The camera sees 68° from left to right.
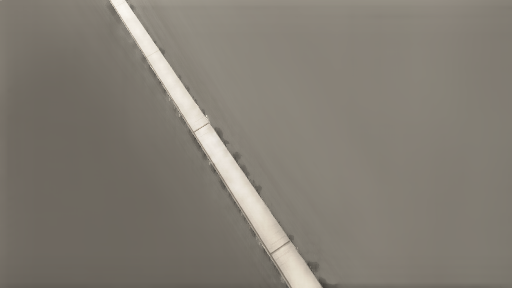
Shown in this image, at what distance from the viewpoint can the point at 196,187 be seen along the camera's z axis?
7.30 inches

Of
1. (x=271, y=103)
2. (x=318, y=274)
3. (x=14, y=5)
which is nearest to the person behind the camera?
(x=14, y=5)

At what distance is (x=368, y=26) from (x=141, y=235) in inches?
4.01

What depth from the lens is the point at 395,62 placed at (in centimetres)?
12.2

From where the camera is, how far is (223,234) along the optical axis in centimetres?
17.1

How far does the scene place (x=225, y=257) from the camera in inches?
5.04

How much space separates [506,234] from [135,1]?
1388mm

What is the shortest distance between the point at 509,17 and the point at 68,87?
3.39 inches

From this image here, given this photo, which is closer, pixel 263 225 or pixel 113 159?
pixel 113 159

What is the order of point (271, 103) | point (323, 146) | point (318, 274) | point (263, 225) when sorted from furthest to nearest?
point (263, 225) > point (318, 274) > point (271, 103) > point (323, 146)

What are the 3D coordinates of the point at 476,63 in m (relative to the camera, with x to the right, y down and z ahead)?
(0.053, -0.019, 0.091)

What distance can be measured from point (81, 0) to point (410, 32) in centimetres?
18.0

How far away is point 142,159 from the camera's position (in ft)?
0.298

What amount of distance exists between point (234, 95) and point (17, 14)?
16.51 inches

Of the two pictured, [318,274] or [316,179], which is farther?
[318,274]

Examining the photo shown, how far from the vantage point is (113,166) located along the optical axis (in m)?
0.062

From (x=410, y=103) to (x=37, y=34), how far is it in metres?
0.109

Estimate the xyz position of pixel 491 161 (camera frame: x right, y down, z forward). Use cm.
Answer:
(6.7, 0.5, 10.7)

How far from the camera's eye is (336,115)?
19.6 centimetres

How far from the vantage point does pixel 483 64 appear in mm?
90

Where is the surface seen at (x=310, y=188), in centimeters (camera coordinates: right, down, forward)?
(5.4, 4.4, 37.7)

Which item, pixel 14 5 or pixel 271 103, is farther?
pixel 271 103

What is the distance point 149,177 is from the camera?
8.5 cm
